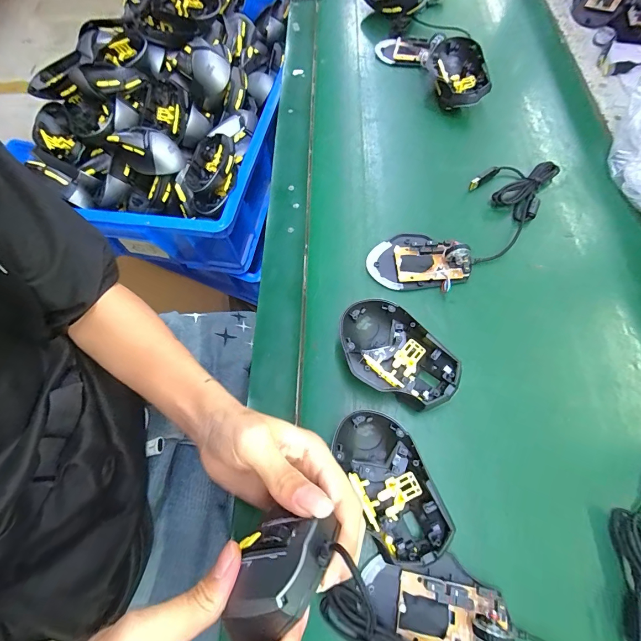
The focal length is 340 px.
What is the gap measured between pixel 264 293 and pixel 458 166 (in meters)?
0.307

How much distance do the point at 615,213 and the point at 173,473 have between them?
0.606 m

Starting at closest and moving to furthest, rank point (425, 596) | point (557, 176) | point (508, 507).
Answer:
point (425, 596)
point (508, 507)
point (557, 176)

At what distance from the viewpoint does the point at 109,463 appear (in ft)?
1.037

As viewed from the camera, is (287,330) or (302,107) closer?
(287,330)

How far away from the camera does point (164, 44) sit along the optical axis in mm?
602

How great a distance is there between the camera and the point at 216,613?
17.7cm

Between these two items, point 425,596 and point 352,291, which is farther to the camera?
point 352,291

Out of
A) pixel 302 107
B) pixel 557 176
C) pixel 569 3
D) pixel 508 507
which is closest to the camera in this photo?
pixel 508 507

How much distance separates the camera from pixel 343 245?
0.408 metres

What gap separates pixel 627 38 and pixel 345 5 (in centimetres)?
47.2

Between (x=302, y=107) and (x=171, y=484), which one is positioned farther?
(x=302, y=107)

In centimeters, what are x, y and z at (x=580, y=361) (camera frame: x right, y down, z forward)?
(25.7, 4.1, 33.7)

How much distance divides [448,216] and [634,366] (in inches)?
9.57

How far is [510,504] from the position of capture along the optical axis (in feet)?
0.966

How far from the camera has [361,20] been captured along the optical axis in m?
0.602

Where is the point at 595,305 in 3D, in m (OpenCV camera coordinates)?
(0.291, -0.016, 0.361)

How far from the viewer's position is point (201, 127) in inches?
22.32

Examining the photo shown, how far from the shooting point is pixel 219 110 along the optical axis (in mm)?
608

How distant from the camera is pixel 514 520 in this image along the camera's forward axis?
28.9 cm

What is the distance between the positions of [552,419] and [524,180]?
280 mm

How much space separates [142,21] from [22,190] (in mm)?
584

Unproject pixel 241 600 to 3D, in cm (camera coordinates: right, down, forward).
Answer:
(-4.0, 14.0, 17.1)
